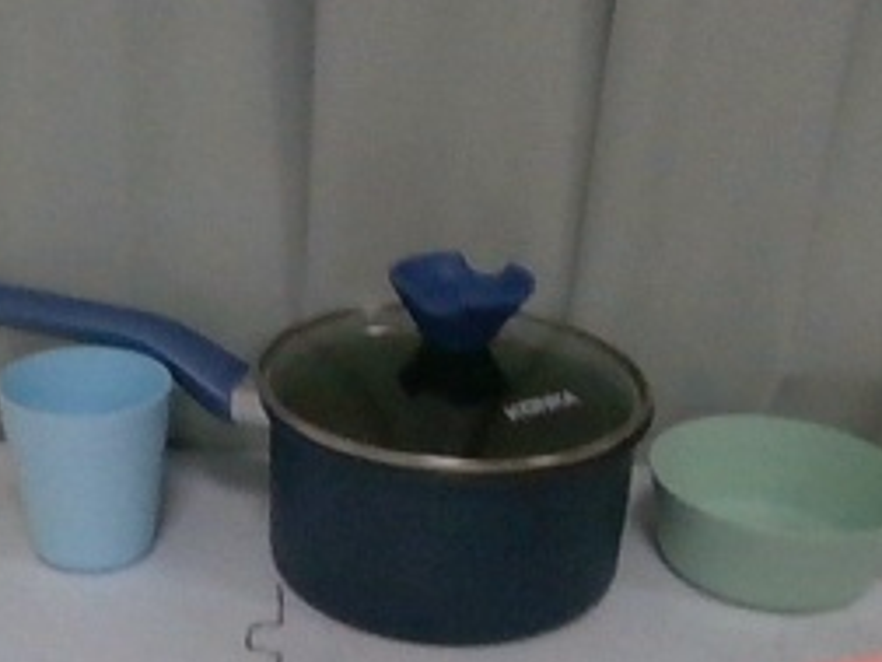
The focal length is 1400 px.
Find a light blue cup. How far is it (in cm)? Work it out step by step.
Pixel: (82, 408)
Edges: (84, 348), (84, 569)
Span in pixels = 569 - 348 = 221 px
True span ~ 10.2 cm
Distance from the camera = focal length * true span / span in pixels = 1400 * 10.2 / 221 = 64.6 cm
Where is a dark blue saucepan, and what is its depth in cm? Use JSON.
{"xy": [456, 432], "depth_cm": 55.6}
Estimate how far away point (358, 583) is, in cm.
58.5
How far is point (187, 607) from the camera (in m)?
0.609
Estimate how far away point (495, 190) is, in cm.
63.8
